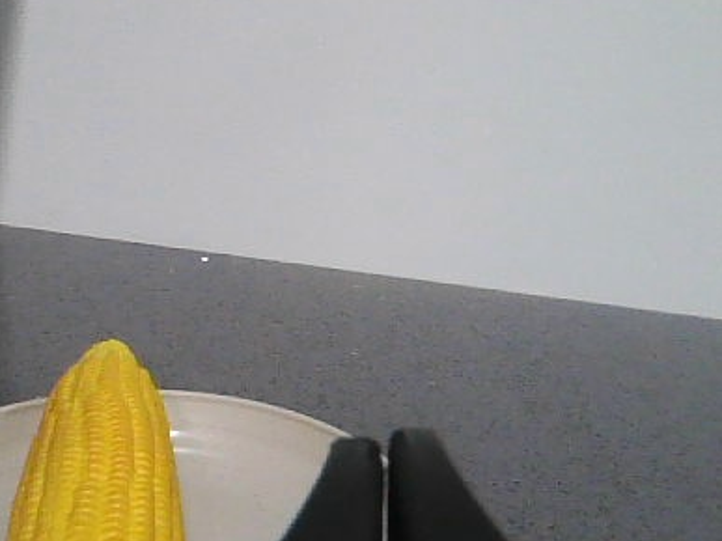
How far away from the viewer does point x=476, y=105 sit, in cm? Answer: 63.8 cm
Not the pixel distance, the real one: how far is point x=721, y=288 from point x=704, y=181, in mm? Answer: 81 mm
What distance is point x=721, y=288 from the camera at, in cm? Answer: 66.5 cm
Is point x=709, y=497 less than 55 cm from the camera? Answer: yep
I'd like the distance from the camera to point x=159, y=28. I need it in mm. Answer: 636 mm
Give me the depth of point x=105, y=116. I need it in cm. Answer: 65.6 cm
